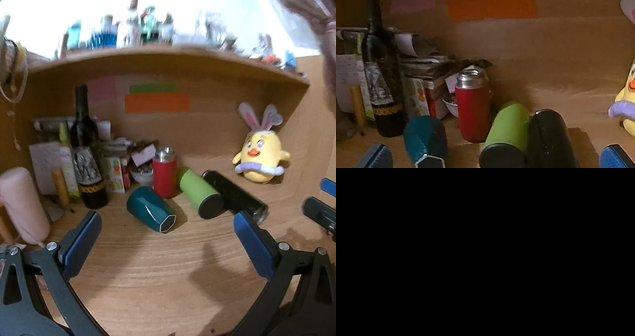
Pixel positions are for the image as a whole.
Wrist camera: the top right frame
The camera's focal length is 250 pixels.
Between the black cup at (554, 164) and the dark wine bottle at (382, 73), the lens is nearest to the black cup.
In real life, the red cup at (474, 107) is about 14.4 centimetres long.
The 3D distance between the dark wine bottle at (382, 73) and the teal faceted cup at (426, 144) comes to 18.5 centimetres.
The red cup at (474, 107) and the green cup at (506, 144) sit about 12.8 centimetres from each other.
